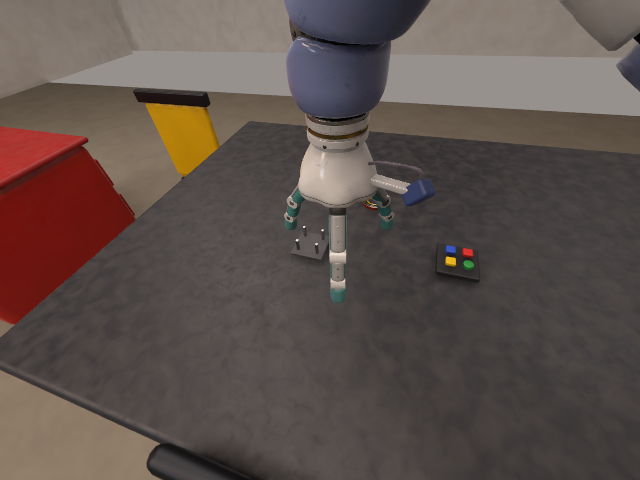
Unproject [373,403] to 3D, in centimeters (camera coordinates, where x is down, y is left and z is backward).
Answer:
(32.9, -10.8, -55.6)

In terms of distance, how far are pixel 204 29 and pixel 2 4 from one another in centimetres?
367.7

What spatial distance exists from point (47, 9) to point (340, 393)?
31.034 ft

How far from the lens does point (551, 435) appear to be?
1.655 ft

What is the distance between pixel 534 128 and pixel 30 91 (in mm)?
9052

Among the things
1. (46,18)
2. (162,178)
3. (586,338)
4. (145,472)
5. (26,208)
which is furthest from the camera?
(46,18)

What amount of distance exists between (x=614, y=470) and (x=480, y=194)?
774 millimetres

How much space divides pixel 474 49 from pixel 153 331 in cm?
741.0

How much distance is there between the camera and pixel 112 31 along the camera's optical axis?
7146 millimetres

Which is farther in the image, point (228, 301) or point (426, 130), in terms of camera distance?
point (426, 130)

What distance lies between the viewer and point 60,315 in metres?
0.740

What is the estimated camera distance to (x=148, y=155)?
3.446 m

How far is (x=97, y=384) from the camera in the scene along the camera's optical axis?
611mm

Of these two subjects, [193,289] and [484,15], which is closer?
[193,289]

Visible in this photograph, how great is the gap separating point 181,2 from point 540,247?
925.1 cm

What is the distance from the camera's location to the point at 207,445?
20.56 inches

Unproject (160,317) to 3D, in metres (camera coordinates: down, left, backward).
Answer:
(0.202, 0.415, -0.720)

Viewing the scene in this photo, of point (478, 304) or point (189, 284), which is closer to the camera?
point (478, 304)

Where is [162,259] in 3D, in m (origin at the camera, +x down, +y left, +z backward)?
(0.061, 0.491, -0.863)

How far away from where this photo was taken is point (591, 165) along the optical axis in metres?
1.089

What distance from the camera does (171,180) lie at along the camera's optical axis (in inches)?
118.53

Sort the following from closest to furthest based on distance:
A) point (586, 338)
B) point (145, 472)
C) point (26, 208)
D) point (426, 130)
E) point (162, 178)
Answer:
1. point (586, 338)
2. point (145, 472)
3. point (26, 208)
4. point (162, 178)
5. point (426, 130)

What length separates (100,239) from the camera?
2026 mm
